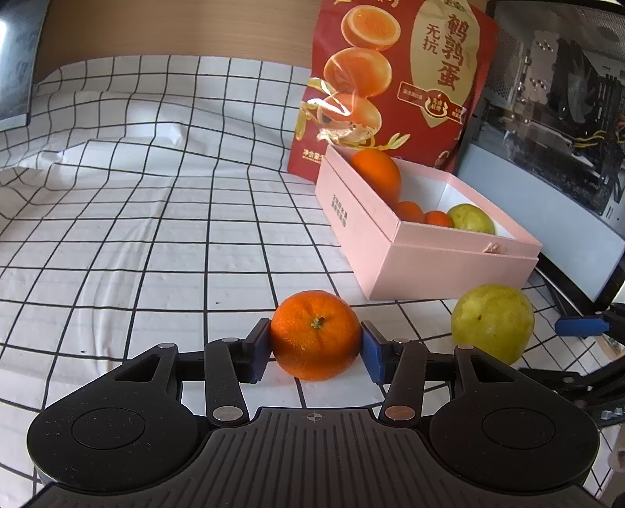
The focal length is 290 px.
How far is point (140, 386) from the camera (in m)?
0.063
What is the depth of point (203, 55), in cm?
33.3
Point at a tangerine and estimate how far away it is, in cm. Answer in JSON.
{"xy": [315, 335], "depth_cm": 12.4}
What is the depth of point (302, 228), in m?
0.289
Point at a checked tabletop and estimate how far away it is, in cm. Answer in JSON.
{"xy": [129, 250], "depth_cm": 20.3}
